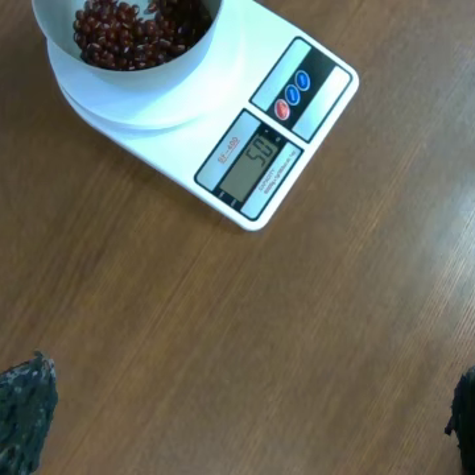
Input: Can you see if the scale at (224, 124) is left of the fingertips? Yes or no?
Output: Yes.
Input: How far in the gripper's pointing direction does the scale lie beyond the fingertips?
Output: Approx. 25.2 cm.
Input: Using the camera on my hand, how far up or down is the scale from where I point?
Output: Up: 0.8 cm.
